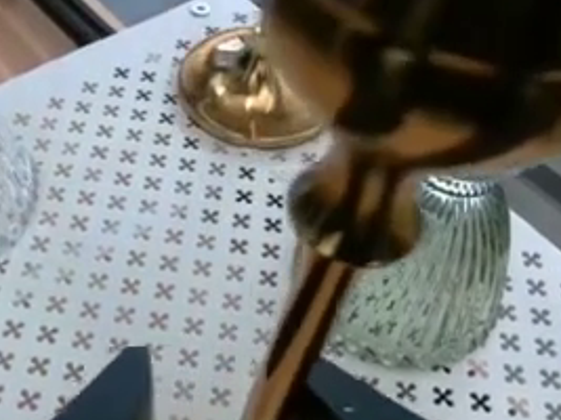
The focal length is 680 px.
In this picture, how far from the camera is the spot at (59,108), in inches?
10.4 inches.
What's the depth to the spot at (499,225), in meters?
0.211 meters.
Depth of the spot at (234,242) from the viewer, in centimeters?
23.7 centimeters.
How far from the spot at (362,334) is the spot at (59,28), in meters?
0.384 meters.
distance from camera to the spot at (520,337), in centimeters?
23.4 centimeters.
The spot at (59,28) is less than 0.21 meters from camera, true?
No.
